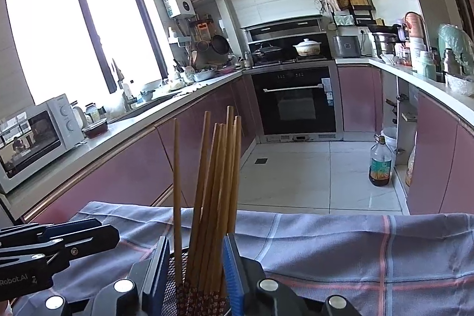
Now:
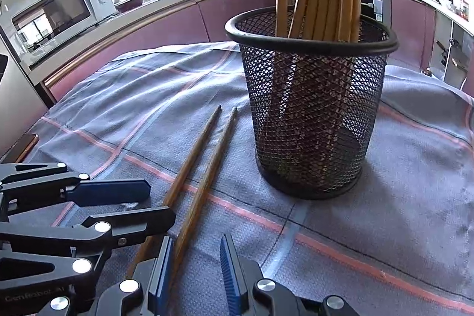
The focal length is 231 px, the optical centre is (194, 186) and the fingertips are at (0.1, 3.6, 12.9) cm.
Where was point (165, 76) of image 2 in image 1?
[121, 249]
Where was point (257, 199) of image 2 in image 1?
out of view
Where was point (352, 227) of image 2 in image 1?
out of view
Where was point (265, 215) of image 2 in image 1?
out of view
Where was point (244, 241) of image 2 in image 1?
out of view
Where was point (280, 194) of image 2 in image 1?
out of view
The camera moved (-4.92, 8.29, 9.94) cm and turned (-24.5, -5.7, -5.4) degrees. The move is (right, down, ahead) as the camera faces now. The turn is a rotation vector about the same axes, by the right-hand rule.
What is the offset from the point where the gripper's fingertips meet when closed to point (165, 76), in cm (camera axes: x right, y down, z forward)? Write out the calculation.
Same point in image 1: (121, 249)
Lens distortion: too large to triangulate
Estimated depth ≈ 28.9 cm
Right of the camera ≈ -4.0 cm
Down from the camera ≈ -15.1 cm
From the fingertips = (right, down, depth) - fingertips = (-4.0, -15.1, 28.9) - (0.1, 3.6, 12.9) = (-4.1, -18.7, 16.0) cm
Is that point where the fingertips would close? no
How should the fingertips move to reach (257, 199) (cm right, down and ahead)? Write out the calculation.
Same point in image 1: out of view, so can't triangulate
Estimated depth ≈ 14.1 cm
Right of the camera = (x - centre x) × depth / focal length = (257 - 194) × 14.1 / 231 = 3.8 cm
Down from the camera = (y - centre y) × depth / focal length = (199 - 186) × 14.1 / 231 = 0.8 cm
From the fingertips = (right, down, depth) - fingertips = (3.8, 0.8, 14.1) - (0.1, 3.6, 12.9) = (3.7, -2.8, 1.2) cm
Is that point where the fingertips would close? no
